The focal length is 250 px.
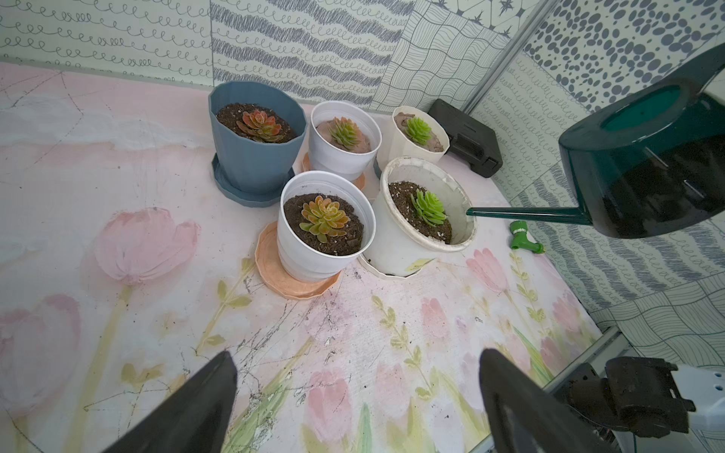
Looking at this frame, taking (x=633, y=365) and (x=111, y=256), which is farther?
(x=633, y=365)

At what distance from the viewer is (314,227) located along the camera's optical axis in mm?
322

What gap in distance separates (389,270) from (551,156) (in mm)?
636

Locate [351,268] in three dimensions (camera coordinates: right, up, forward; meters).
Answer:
(-0.011, -0.076, 0.437)

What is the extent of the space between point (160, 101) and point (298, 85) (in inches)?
11.62

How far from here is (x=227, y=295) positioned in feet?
1.118

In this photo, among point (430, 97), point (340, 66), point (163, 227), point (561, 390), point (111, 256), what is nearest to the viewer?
point (111, 256)

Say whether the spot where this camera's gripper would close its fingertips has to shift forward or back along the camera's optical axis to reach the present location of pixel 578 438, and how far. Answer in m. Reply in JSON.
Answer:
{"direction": "back", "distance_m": 0.037}

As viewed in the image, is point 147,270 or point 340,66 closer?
point 147,270

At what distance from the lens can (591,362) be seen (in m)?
0.535

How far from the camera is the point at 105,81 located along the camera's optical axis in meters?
0.446

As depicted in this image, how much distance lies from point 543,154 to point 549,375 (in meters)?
0.558

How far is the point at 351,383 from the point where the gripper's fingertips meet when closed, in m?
0.292

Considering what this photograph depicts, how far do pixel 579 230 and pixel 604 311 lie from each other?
0.662 feet

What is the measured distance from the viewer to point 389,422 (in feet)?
1.098

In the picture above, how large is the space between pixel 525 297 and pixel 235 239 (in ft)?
1.987

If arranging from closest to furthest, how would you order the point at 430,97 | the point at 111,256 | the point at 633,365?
the point at 111,256, the point at 633,365, the point at 430,97

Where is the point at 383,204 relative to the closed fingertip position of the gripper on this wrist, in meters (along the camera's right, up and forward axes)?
(0.036, 0.072, 0.265)

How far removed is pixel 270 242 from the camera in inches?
15.46

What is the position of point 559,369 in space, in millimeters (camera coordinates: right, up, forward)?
(393, -272, 494)

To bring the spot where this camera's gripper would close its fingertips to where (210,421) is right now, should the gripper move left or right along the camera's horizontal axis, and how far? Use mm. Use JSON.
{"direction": "left", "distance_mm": 47}

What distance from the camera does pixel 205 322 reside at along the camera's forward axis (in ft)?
1.036

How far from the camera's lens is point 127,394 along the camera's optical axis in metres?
0.258

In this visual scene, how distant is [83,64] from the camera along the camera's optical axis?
0.458 m

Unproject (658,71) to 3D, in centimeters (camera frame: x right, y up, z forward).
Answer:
(64.3, 29.8, 54.1)

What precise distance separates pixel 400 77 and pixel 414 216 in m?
0.495

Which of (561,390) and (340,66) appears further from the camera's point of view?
(340,66)
